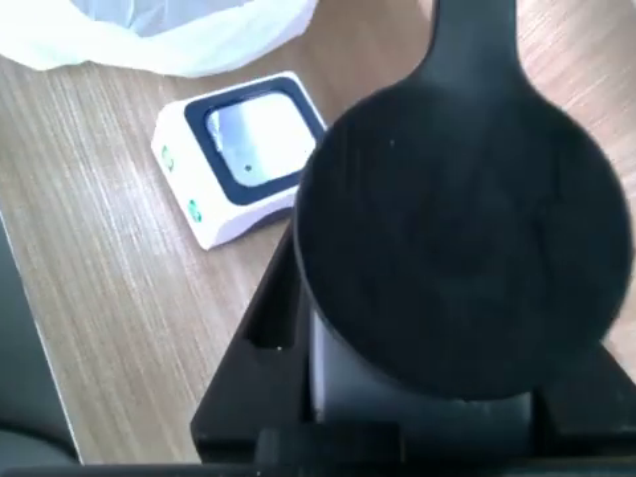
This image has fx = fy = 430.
What's the depth to the spot at (x=227, y=81)?
Approx. 0.386 m
What's the camera's distance to the spot at (x=233, y=80)?
Approx. 0.389 m
For the log: distance between the spot at (x=184, y=448) and the spot at (x=62, y=57)?
Approx. 0.294 m
